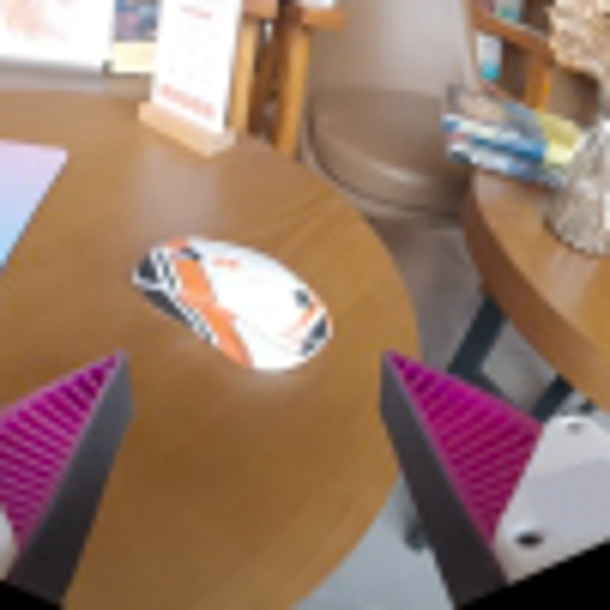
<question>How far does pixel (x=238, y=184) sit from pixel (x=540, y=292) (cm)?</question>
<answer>Just about 28cm.</answer>
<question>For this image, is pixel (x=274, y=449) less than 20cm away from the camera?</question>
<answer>No</answer>
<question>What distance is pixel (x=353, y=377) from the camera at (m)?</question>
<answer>Roughly 0.32m.</answer>
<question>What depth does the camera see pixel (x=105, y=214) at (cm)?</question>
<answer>Roughly 38cm from the viewpoint.</answer>
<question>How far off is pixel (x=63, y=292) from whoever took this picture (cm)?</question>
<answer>Somewhere near 31cm.</answer>
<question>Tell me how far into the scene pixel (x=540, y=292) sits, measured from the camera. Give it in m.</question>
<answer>About 0.42m from the camera.</answer>
